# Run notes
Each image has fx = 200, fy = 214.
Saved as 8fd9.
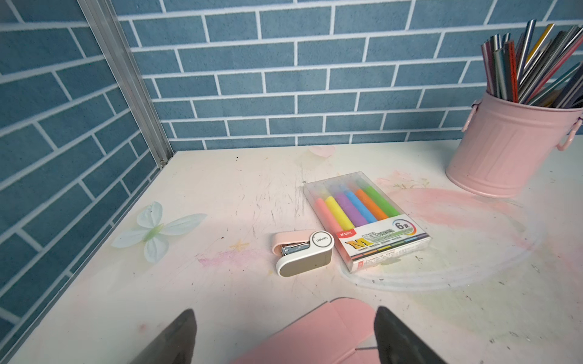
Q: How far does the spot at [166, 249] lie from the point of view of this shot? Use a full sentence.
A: The camera is separated from the spot at [166, 249] by 26.1 cm.
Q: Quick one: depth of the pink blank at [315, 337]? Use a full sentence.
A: The pink blank at [315, 337] has a depth from the camera of 17.9 cm.
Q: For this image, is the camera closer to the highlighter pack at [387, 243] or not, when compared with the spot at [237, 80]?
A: Yep.
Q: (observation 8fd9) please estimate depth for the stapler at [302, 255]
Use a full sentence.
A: The stapler at [302, 255] has a depth from the camera of 20.9 cm.
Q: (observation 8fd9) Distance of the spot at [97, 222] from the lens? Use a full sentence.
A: Measured from the camera, the spot at [97, 222] is 33.6 cm away.
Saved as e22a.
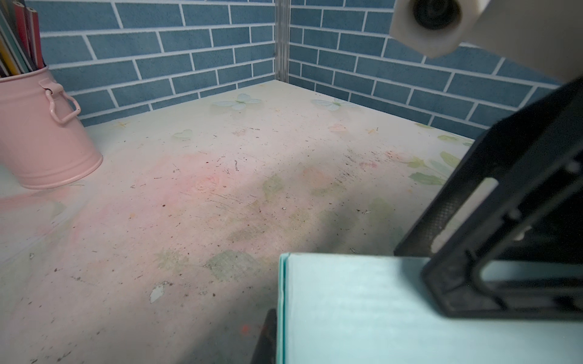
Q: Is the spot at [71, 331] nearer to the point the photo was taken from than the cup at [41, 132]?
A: Yep.
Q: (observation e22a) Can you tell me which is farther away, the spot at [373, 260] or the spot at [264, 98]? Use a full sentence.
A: Seen from the camera, of the spot at [373, 260] and the spot at [264, 98] the further one is the spot at [264, 98].
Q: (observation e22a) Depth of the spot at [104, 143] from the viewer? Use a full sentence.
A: The camera sees the spot at [104, 143] at a depth of 35.2 cm.
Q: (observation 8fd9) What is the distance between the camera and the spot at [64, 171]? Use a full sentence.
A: The depth of the spot at [64, 171] is 28.8 cm.
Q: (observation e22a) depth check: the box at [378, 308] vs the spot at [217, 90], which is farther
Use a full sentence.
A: Comparing how far the box at [378, 308] and the spot at [217, 90] are from the camera, the farther is the spot at [217, 90].
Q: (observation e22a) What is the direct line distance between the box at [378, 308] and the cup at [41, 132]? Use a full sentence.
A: The box at [378, 308] and the cup at [41, 132] are 37.1 cm apart.
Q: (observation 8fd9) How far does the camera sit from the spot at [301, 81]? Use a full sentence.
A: The spot at [301, 81] is at a depth of 40.5 cm.
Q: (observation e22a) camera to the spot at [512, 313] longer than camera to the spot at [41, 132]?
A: Nope.
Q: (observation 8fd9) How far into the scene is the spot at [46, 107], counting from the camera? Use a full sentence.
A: Relative to the camera, the spot at [46, 107] sits at a depth of 27.0 cm.
